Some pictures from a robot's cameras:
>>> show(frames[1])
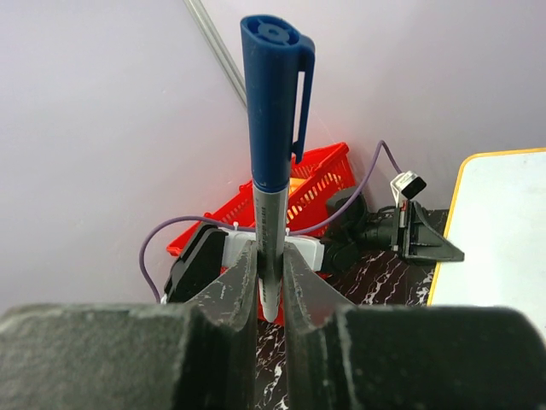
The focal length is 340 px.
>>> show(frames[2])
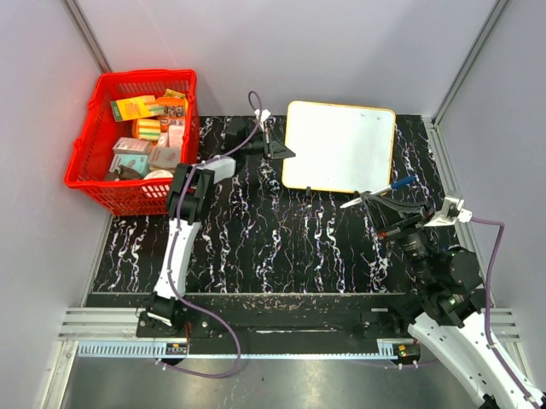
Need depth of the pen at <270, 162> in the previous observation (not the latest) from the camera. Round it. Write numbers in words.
nine centimetres
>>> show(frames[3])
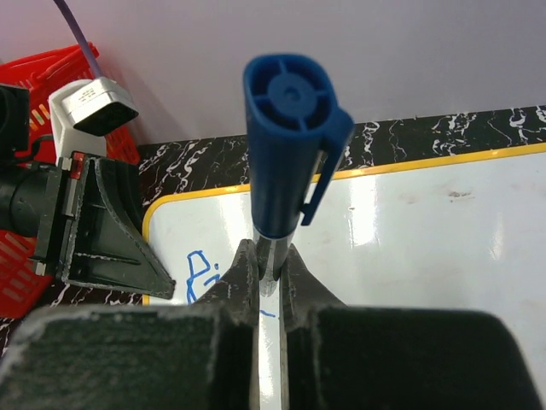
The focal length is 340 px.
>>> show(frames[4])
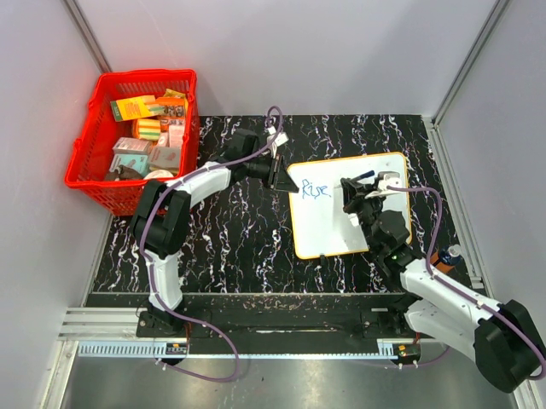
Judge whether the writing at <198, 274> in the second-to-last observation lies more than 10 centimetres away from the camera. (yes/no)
yes
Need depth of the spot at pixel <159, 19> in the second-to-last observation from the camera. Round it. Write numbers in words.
fifty-five centimetres
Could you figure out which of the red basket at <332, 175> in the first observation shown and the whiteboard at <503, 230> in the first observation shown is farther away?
the red basket
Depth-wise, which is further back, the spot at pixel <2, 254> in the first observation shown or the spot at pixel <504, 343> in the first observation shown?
the spot at pixel <2, 254> in the first observation shown
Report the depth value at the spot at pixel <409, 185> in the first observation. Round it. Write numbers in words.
fifty-eight centimetres
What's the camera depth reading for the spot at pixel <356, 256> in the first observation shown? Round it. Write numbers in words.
sixty centimetres
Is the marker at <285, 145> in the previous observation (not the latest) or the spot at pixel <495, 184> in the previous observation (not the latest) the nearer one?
the marker at <285, 145> in the previous observation (not the latest)
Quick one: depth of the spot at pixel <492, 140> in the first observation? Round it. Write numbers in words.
sixty-four centimetres
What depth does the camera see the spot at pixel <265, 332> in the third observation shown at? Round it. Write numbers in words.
twenty-three centimetres
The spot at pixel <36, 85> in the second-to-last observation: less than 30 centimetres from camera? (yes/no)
no
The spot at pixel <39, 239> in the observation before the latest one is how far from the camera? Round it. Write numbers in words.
twenty-five centimetres
